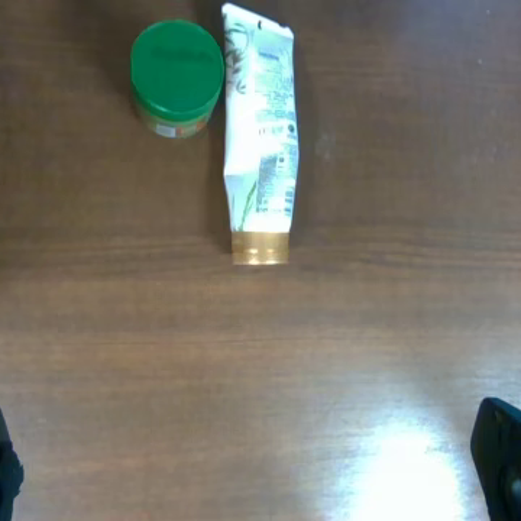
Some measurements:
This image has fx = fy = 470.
Scrolling through this picture from its lower end, which of the tube seen at (261, 157) or the green-lidded jar seen at (177, 57) do you come across first?
the tube

Moving the center of a region of interest from the green-lidded jar seen at (177, 57) over to the tube seen at (261, 157), is the horizontal move to the left or right?
right

A curtain drawn across the picture starting from the left side would cover which first, the green-lidded jar seen at (177, 57) or the tube seen at (261, 157)?
the green-lidded jar

